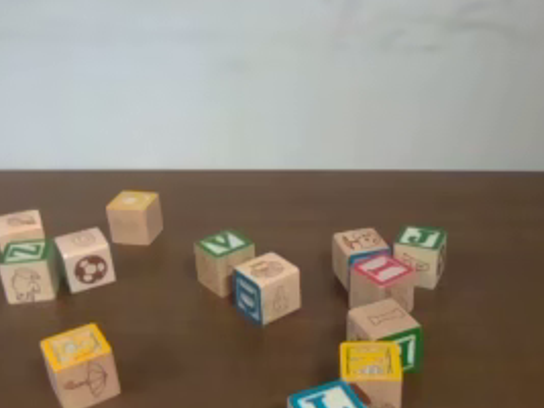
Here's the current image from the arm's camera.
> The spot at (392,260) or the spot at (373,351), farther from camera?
The spot at (392,260)
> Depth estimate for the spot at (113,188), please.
604 mm
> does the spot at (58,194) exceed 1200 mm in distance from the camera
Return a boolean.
False
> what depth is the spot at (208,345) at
393 mm
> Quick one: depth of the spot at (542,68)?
566 mm
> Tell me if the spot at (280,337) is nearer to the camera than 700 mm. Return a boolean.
True
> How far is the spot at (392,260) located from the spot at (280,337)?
86 mm
